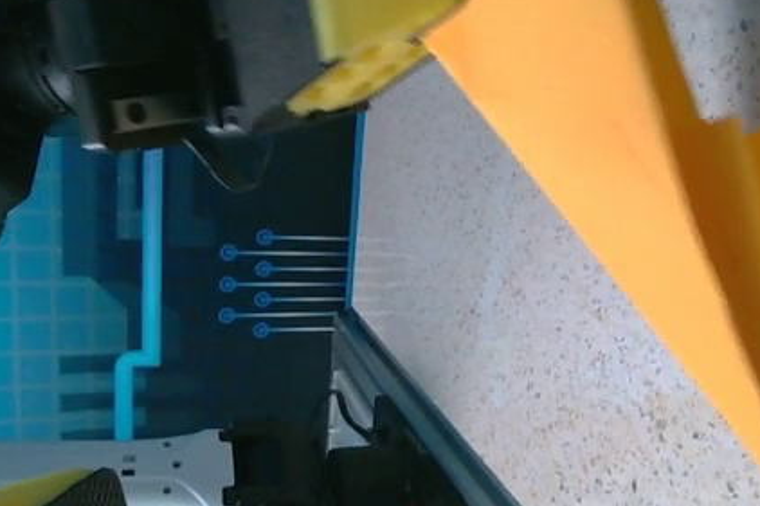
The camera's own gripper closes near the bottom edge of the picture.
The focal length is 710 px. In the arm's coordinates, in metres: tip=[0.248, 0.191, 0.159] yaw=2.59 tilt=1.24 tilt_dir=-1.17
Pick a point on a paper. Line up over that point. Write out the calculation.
Paper: at (634, 107)
Where the gripper would land: right of the image
Error right in the image ≈ -0.034 m
Error up in the image ≈ 0.070 m
Image right, in the arm's axes = (cos(yaw), sin(yaw)) = (cos(2.59), sin(2.59)) = (-0.852, 0.524)
Image up, in the arm's axes = (-sin(yaw), cos(yaw)) = (-0.524, -0.852)
Move = error right * image right + error up * image up = -0.034 * (-0.852, 0.524) + 0.070 * (-0.524, -0.852) = (-0.008, -0.077) m
New position = tip + move = (0.248, 0.191) + (-0.008, -0.077) = (0.240, 0.114) m
Length of the move = sqrt((-0.008)^2 + (-0.077)^2) = 0.077 m
Lined up before the move (within 0.02 m)? 0.077 >= 0.02, so no
